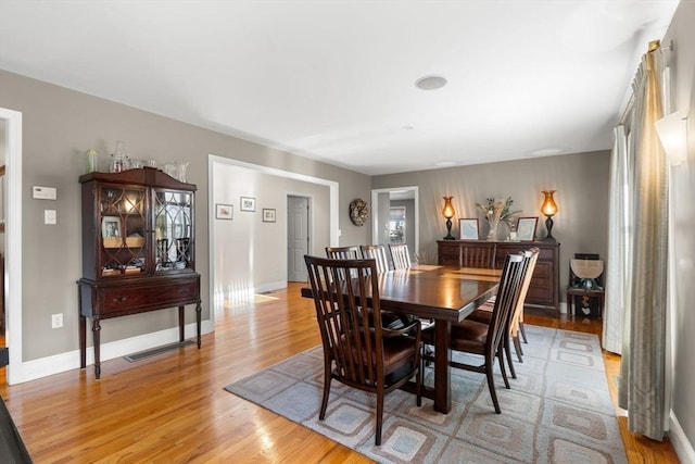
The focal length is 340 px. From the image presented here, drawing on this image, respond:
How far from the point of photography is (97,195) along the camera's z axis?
8.97 ft

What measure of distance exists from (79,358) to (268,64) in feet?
9.30

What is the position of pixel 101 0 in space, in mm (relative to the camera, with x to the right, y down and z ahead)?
(-1253, -1179, 1739)

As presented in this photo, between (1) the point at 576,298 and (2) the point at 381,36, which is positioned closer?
(2) the point at 381,36

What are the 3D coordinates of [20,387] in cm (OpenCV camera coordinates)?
(-239, 113, 249)

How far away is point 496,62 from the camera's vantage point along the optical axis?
235 centimetres

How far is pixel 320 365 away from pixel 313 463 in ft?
3.86

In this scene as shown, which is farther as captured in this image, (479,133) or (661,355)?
(479,133)

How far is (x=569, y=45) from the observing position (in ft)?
6.94

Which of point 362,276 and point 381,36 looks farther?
point 381,36

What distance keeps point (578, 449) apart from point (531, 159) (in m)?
4.42

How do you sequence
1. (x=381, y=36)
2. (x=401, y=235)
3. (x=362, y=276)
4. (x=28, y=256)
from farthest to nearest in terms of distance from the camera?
(x=401, y=235) → (x=28, y=256) → (x=381, y=36) → (x=362, y=276)

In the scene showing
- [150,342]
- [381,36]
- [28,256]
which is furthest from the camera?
[150,342]

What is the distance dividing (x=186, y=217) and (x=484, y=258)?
3800 millimetres

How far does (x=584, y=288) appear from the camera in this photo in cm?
445

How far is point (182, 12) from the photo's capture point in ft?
5.98

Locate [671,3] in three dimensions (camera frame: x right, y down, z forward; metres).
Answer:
(1.65, -1.16, 1.74)

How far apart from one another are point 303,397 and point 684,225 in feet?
7.88

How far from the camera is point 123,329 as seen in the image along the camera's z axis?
3.13m

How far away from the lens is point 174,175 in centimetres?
336

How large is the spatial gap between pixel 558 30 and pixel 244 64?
78.3 inches

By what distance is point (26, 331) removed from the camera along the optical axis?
261cm

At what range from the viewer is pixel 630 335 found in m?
1.96
